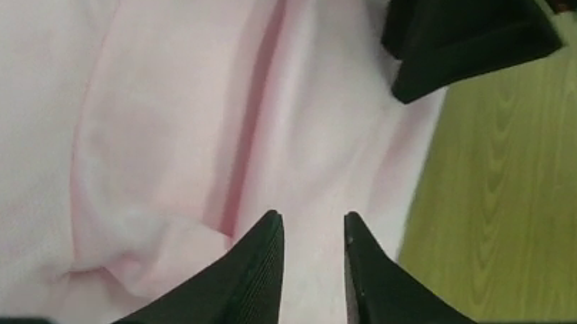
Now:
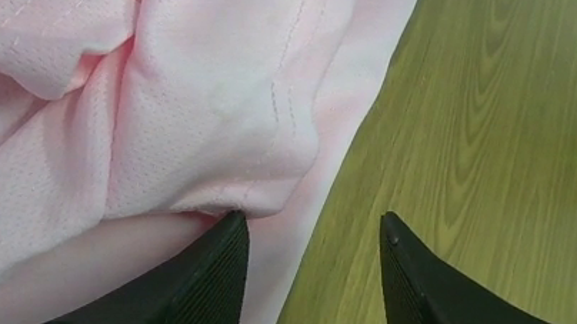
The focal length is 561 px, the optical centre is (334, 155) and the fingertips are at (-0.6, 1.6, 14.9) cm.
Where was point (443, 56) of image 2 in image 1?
[449, 205]
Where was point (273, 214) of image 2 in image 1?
out of view
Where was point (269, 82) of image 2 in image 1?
[315, 268]
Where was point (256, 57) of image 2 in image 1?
[305, 252]
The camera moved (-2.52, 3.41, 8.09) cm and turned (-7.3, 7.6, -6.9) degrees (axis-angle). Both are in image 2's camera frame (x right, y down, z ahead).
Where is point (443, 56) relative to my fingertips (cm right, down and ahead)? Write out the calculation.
Same point in image 1: (449, 205)
Lens distortion: small
Without the rotation = (449, 205) rotated by (7.3, -7.6, 6.9) degrees = (370, 142)
Disparity in y = 142 − 56 = 86 px
Pixels from centre = 142 − 155 = -13 px
Depth = (focal length × move down − pixels from centre × move ahead) / disparity = (561 × 3.41 − (-13) × 8.09) / 86 = (1913.01 − (-105.17)) / 86 = 2018.18 / 86 = 23.5 cm
Right of the camera = (x − centre x) × depth / focal length = (443 − 334) × 23.5 / 561 = 4.6 cm
Down from the camera = (y − centre y) × depth / focal length = (56 − 155) × 23.5 / 561 = -4.1 cm
From the fingertips = (right, down, depth) − fingertips = (4.6, -4.1, 23.5) − (-0.6, 1.6, 14.9) = (5.2, -5.7, 8.6) cm
Between the fingers? no
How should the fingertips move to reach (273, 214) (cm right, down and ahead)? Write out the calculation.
Same point in image 1: out of view, so can't triangulate
Depth by eye ≈ 15.5 cm
Right of the camera = (x − centre x) × depth / focal length = (273 − 334) × 15.5 / 561 = -1.7 cm
Down from the camera = (y − centre y) × depth / focal length = (214 − 155) × 15.5 / 561 = 1.6 cm
From the fingertips = (right, down, depth) − fingertips = (-1.7, 1.6, 15.5) − (-0.6, 1.6, 14.9) = (-1.1, 0.0, 0.6) cm
Between the fingers? yes
